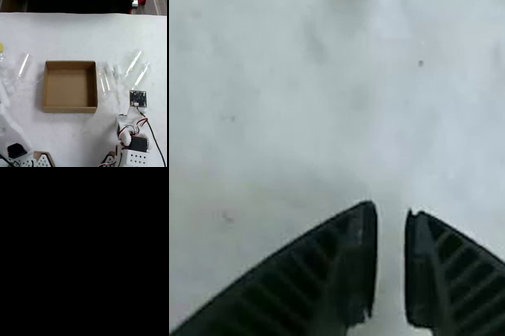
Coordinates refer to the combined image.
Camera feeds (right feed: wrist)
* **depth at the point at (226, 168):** 18.7 cm.
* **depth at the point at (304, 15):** 19.3 cm.
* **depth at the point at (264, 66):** 19.2 cm.
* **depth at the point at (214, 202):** 18.4 cm.
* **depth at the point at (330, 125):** 18.9 cm.
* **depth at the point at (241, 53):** 19.2 cm.
